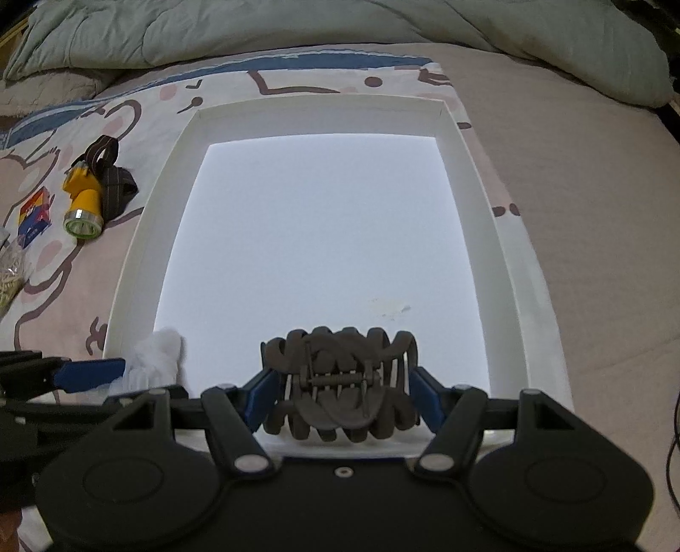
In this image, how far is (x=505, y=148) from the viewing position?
0.34 m

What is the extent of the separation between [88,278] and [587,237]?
541 mm

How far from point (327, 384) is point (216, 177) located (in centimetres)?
25.9

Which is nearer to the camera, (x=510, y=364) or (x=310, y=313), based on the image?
(x=510, y=364)

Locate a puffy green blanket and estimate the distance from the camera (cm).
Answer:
(297, 30), 42.4 cm

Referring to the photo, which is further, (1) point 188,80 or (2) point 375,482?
(1) point 188,80

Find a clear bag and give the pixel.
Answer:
(10, 271)

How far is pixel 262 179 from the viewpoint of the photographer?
28.6cm

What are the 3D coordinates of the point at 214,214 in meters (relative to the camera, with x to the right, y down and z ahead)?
(-0.123, -0.074, 0.268)

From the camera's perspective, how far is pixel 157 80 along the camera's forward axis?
0.42 metres

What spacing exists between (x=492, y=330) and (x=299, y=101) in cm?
28.2

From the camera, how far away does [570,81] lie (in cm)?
47.3

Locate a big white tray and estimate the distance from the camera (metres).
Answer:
(140, 237), 0.207 metres

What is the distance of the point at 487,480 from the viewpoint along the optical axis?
0.155 ft

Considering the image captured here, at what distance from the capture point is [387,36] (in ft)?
1.49

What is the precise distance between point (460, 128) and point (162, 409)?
36.2 cm

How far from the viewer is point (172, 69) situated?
438mm

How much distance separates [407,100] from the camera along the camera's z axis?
27.9 centimetres

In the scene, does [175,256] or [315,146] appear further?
[315,146]

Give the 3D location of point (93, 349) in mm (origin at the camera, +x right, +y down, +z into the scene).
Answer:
(-222, 48, 208)
